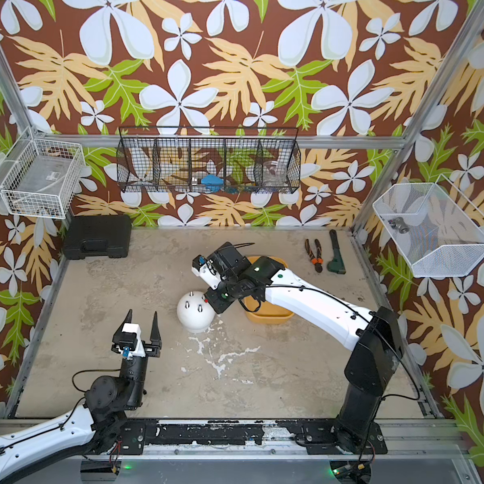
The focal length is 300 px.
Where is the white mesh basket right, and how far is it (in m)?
(413, 213), 0.916 m
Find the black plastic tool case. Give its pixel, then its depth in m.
(101, 236), 1.206 m
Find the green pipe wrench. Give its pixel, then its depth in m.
(336, 265), 1.102 m
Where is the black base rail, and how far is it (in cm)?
(315, 437), 75.4 cm
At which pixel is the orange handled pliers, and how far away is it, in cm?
(318, 261), 110.8 cm
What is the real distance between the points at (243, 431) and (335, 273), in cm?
63.6
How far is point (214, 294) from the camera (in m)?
0.736
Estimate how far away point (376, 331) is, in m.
0.514
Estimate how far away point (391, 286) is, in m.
1.052
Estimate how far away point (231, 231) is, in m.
1.226
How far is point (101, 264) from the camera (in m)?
1.112
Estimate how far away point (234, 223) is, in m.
1.256
